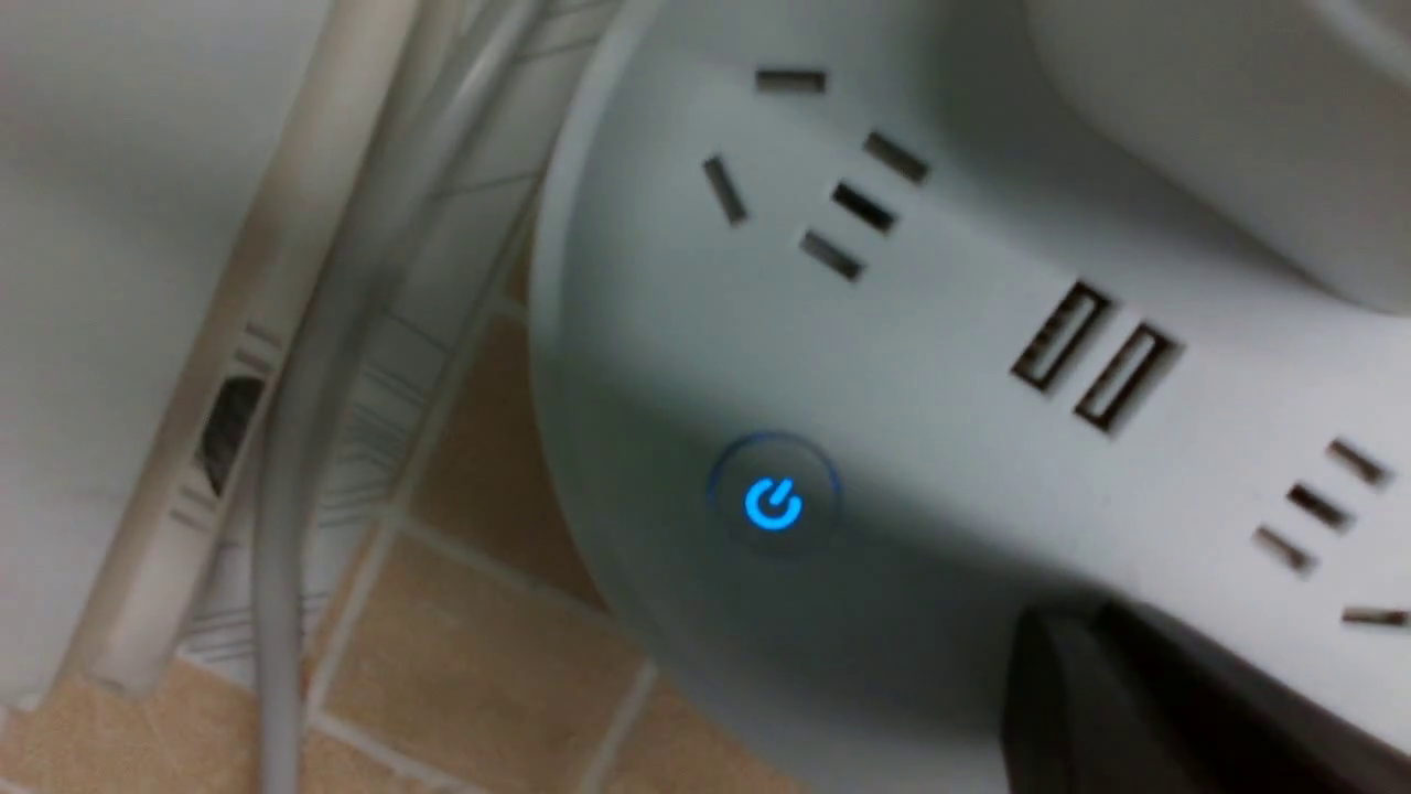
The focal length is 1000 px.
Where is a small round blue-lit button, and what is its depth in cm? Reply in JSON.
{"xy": [776, 492], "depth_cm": 12.2}
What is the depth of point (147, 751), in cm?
17.3
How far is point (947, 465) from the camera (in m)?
0.12
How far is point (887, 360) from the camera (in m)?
0.12
